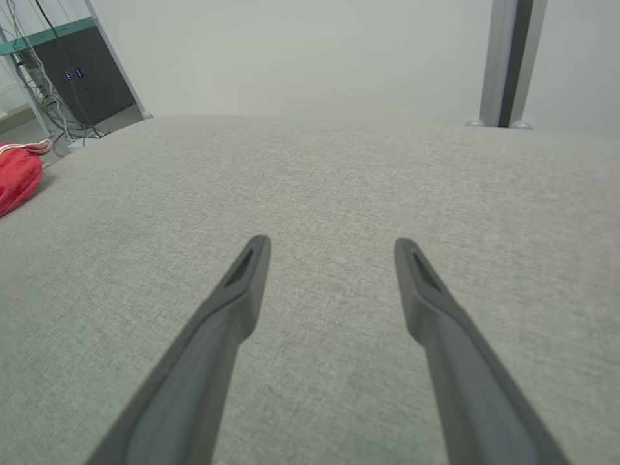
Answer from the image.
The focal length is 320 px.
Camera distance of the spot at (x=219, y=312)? 3.1 in
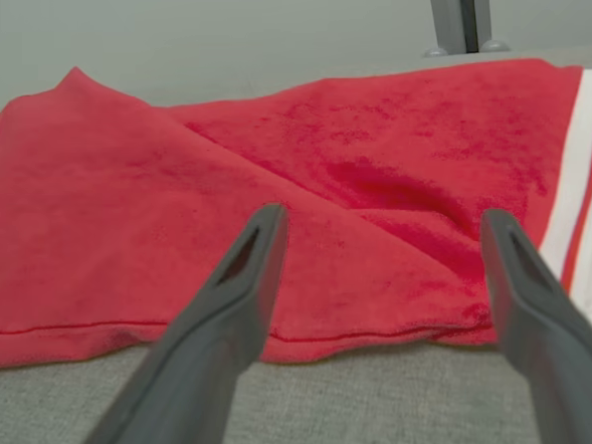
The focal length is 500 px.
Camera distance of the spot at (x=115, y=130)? 10.1 in
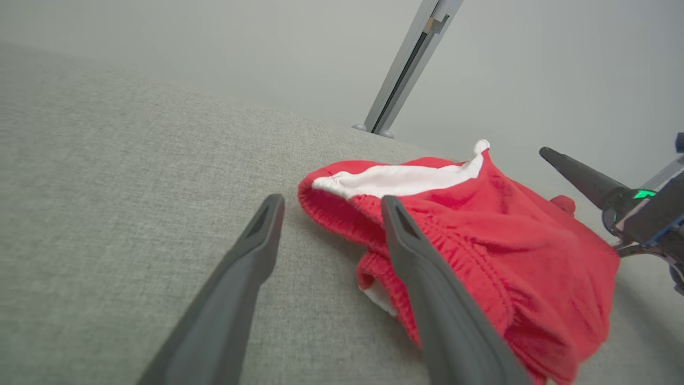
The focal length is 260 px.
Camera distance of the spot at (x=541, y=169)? 30.6 in
